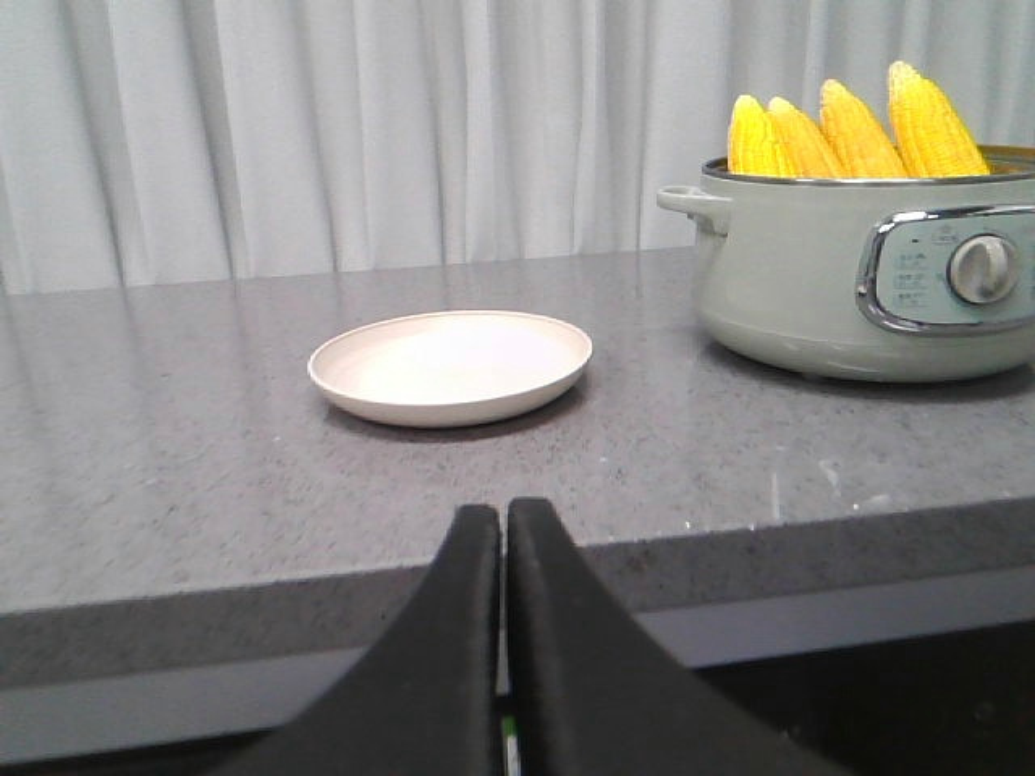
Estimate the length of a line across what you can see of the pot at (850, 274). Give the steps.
True span ~ 12.3 cm
Edges: (846, 180), (855, 379)
Apparent span = sqrt((855 - 846)**2 + (379 - 180)**2) = 199 px
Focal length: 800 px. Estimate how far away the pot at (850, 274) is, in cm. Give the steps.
Depth = focal length * true span / apparent span = 800 * 12.3 / 199 = 49.4 cm
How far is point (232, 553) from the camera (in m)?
0.380
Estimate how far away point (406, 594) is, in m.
0.366
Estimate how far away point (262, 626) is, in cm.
36.5
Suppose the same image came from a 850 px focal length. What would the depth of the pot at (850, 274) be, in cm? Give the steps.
Depth = focal length * true span / apparent span = 850 * 12.3 / 199 = 52.5 cm
